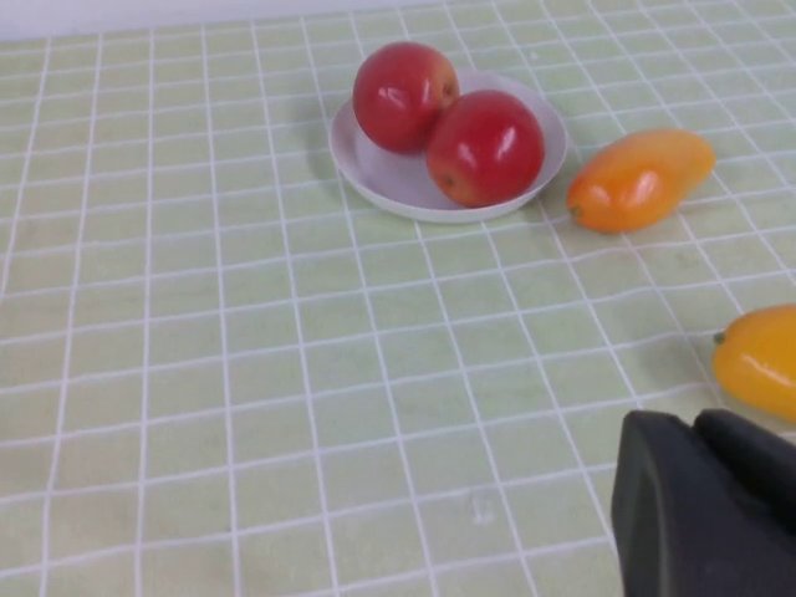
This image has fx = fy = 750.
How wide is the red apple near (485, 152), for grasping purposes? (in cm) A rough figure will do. 8 cm or so.
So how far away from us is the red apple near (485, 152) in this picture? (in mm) The red apple near (485, 152) sits about 505 mm away.
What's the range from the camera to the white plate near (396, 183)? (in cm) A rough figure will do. It's 57 cm away.
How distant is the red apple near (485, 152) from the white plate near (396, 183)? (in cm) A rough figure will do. Approximately 9 cm.
